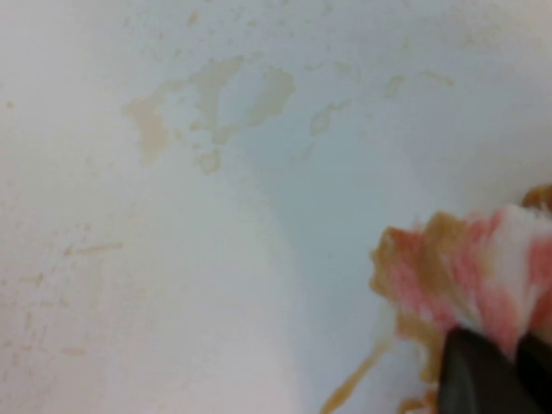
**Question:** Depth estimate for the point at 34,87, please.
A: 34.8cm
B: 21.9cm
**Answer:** B: 21.9cm

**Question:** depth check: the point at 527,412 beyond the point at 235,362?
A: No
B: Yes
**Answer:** A: No

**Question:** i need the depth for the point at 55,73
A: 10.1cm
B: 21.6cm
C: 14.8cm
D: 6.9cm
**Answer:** B: 21.6cm

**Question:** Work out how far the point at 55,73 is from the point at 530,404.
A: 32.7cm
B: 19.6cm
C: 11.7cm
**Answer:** B: 19.6cm

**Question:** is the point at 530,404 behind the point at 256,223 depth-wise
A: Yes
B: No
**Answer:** B: No

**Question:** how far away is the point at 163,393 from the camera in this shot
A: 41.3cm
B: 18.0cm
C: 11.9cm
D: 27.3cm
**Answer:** B: 18.0cm

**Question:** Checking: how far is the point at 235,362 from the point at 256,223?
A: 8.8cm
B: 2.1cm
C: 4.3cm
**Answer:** C: 4.3cm

